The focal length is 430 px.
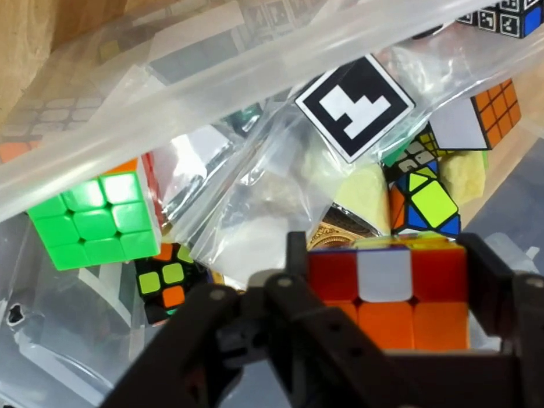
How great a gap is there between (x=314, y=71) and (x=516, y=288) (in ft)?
0.31

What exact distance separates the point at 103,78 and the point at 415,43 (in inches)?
8.42

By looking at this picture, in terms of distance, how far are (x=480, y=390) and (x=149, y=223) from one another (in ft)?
0.60

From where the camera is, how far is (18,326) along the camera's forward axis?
235 mm

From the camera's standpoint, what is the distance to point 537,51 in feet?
0.94

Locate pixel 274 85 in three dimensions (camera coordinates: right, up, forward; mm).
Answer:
(1, 41, 150)

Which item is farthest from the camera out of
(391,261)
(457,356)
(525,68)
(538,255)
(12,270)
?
(538,255)

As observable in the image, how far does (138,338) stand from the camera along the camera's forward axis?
32.8 centimetres

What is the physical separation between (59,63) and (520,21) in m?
0.33

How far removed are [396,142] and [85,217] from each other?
19.9 cm

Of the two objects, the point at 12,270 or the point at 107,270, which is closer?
the point at 12,270

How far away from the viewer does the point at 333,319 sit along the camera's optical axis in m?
0.10

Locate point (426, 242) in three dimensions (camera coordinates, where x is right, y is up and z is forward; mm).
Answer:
(59, -15, 158)

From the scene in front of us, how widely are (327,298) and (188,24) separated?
198mm

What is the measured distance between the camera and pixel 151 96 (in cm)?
15.5

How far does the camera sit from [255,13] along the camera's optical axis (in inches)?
9.87

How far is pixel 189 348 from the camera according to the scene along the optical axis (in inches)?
3.76

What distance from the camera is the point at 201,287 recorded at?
119 mm

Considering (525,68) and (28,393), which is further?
(525,68)

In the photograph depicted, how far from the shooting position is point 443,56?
30.1 centimetres

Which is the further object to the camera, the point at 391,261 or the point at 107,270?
the point at 107,270

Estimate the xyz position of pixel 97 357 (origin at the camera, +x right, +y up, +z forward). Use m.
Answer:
(-0.108, -0.095, 0.275)

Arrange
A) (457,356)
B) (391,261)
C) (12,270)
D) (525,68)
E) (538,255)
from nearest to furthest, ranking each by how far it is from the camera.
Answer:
1. (457,356)
2. (391,261)
3. (12,270)
4. (525,68)
5. (538,255)
